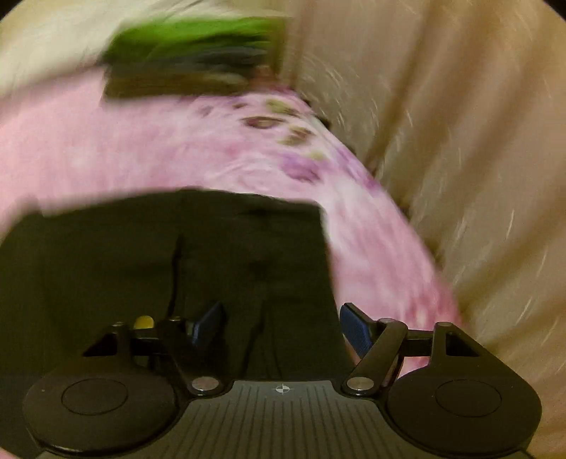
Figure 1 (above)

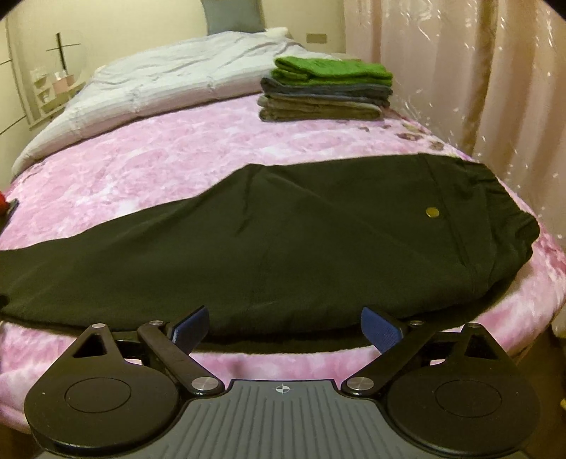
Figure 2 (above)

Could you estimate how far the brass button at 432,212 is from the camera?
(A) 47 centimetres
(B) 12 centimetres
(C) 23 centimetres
(C) 23 centimetres

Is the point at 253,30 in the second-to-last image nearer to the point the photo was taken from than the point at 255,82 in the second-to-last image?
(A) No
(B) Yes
(B) Yes

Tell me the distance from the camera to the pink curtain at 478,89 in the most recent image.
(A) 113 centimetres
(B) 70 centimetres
(B) 70 centimetres

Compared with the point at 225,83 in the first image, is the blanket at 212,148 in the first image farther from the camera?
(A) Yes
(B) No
(B) No

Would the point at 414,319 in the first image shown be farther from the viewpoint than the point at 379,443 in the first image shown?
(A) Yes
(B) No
(A) Yes

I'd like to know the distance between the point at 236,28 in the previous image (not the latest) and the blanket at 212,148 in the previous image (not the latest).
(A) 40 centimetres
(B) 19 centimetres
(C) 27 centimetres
(C) 27 centimetres

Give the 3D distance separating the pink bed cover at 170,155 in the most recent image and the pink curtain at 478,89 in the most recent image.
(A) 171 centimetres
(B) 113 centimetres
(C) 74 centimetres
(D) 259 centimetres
(B) 113 centimetres

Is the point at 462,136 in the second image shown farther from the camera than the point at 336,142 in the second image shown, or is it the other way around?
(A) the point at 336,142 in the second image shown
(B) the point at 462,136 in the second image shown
(B) the point at 462,136 in the second image shown

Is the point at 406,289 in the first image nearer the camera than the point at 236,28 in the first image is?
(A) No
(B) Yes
(B) Yes

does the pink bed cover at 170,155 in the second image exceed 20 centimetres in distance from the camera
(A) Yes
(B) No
(A) Yes

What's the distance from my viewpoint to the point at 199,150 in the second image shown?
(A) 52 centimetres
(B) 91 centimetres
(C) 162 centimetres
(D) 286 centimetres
(A) 52 centimetres

